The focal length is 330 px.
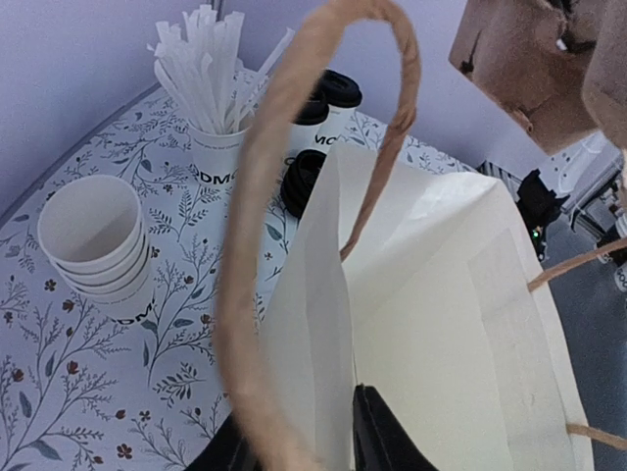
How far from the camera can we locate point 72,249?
0.242 m

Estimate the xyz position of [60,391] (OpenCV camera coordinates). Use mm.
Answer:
(-264, 169, 256)

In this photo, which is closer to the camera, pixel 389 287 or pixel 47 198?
pixel 389 287

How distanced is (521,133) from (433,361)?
68.1 cm

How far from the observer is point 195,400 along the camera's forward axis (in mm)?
298

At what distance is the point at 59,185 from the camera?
1.299 feet

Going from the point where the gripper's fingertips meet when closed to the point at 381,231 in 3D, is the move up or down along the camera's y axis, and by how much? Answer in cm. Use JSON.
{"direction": "up", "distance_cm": 5.2}

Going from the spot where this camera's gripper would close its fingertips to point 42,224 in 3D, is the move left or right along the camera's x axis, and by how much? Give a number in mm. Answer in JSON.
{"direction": "left", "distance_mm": 207}

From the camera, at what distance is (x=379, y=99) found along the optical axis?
70.8 centimetres

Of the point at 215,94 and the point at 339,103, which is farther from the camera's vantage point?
the point at 339,103

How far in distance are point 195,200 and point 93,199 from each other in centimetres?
20.1

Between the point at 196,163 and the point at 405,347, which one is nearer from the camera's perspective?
the point at 405,347

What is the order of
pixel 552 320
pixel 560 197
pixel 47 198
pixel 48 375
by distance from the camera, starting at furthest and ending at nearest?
pixel 560 197, pixel 47 198, pixel 48 375, pixel 552 320

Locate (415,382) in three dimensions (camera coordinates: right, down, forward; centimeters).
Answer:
(7.5, 10.8, 21.4)

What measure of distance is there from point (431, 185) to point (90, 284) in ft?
0.829

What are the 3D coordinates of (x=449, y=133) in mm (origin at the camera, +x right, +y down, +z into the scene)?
(324, -226, 716)

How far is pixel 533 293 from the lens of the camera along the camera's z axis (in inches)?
5.74

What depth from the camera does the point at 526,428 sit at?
123 mm

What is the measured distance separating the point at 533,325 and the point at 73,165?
0.579 m

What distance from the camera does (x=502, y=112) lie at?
0.633m

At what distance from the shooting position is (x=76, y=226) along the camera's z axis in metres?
0.242

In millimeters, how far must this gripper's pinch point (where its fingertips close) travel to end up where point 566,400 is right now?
121

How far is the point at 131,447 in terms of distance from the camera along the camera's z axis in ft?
0.819

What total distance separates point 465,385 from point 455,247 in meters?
0.090

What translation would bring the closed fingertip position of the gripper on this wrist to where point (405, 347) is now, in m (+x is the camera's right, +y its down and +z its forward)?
(0.071, 0.037, 0.143)

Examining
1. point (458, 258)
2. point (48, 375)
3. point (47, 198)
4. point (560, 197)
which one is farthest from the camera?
point (560, 197)

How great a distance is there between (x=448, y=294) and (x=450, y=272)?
0.60 inches
